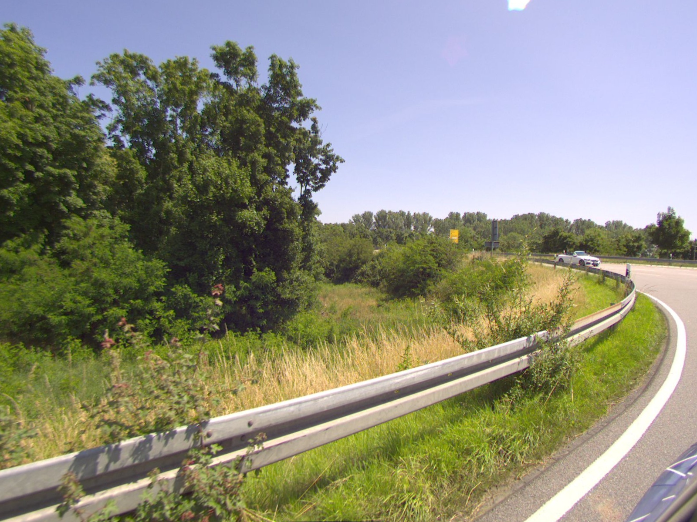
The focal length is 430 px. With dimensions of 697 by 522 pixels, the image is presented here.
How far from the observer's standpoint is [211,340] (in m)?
23.9

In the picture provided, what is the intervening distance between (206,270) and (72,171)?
903 centimetres

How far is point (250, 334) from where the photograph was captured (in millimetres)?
23524

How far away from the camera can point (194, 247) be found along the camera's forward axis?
82.0 feet

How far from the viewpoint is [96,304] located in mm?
20259

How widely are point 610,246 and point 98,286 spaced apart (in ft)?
217

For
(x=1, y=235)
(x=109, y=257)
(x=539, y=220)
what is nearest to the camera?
(x=539, y=220)

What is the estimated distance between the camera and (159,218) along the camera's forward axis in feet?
88.7

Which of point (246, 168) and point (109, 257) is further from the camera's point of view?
point (246, 168)

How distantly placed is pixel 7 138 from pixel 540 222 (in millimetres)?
24671

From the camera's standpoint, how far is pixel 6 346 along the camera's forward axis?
57.1 ft

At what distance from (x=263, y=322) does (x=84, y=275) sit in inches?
373

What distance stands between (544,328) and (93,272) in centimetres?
1907

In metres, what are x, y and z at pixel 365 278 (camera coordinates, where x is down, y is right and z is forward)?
(2.32, 2.26, 59.27)

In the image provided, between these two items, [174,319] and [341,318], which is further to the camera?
[341,318]

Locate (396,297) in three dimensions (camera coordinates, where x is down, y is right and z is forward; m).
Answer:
(3.84, 5.13, 47.12)

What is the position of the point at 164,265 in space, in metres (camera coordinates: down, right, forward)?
(0.22, -9.40, 21.70)

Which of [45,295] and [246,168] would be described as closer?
[45,295]

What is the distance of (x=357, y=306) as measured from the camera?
41.5m

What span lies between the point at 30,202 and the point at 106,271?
29.1ft

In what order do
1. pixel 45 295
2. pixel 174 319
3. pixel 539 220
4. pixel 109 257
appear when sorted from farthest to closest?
pixel 174 319, pixel 109 257, pixel 45 295, pixel 539 220

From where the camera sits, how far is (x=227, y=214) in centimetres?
2300

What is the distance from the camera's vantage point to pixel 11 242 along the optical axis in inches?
890
